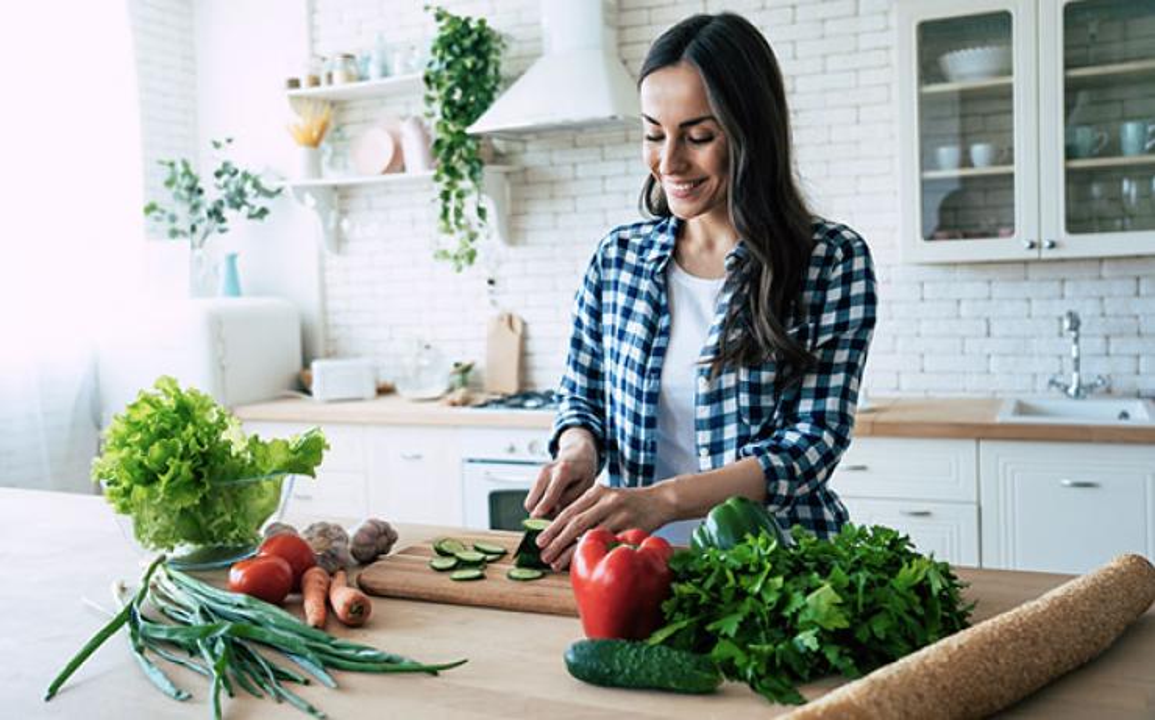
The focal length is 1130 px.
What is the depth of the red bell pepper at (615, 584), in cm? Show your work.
Opposite edges: (624, 531), (624, 640)
Real span ≈ 14.2 cm
Span in the image = 640 - 531 = 109 px
Depth = focal length × real span / span in the image = 1130 × 14.2 / 109 = 147.2 cm
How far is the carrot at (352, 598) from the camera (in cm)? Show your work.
Opposite edges: (330, 578), (368, 620)
Real span ≈ 8.4 cm
Span in the image = √((368 - 330)² + (620 - 578)²) = 57 px
Depth = focal length × real span / span in the image = 1130 × 8.4 / 57 = 166.5 cm
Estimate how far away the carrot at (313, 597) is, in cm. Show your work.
Opposite edges: (317, 566), (313, 626)
Real span ≈ 9.3 cm
Span in the image = √((317 - 313)² + (626 - 566)²) = 60 px
Depth = focal length × real span / span in the image = 1130 × 9.3 / 60 = 175.2 cm
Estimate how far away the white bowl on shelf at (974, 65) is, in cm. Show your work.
Opposite edges: (940, 68), (1011, 58)
Real span ≈ 24.7 cm
Span in the image = √((1011 - 940)² + (68 - 58)²) = 72 px
Depth = focal length × real span / span in the image = 1130 × 24.7 / 72 = 387.7 cm
